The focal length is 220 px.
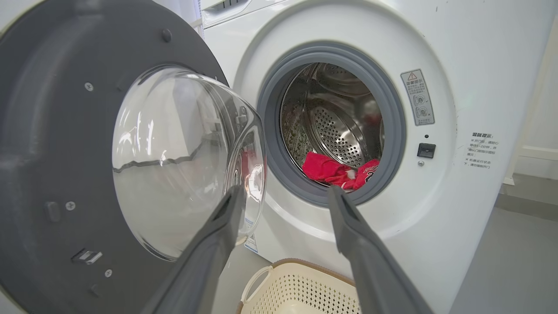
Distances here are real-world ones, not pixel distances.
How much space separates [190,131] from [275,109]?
0.303 metres

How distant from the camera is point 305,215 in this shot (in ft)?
1.803

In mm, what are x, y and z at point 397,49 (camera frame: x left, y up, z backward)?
(-173, 178, -302)

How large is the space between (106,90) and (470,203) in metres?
0.469

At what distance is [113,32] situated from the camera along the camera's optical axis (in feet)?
0.676

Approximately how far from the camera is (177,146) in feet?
0.846

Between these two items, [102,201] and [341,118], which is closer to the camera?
[102,201]

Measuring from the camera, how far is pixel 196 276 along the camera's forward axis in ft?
0.205

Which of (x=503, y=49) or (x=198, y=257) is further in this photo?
(x=503, y=49)

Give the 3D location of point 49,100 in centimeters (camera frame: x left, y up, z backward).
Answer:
(17.4, 5.6, -15.6)

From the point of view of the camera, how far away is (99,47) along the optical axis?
193 millimetres

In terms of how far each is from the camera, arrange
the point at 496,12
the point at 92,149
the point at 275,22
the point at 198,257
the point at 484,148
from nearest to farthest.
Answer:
the point at 198,257 < the point at 92,149 < the point at 496,12 < the point at 484,148 < the point at 275,22

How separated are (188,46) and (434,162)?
1.378 ft

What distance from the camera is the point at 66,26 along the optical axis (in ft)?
0.585

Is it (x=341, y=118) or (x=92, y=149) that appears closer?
(x=92, y=149)

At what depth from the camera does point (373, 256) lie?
6.8 cm

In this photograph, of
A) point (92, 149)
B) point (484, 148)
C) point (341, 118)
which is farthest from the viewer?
point (341, 118)

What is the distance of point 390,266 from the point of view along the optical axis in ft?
0.213

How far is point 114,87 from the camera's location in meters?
0.207

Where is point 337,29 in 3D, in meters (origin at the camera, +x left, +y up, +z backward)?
(-0.097, 0.234, -0.343)

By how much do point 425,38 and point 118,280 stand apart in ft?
1.468

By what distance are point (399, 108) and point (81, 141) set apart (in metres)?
0.394
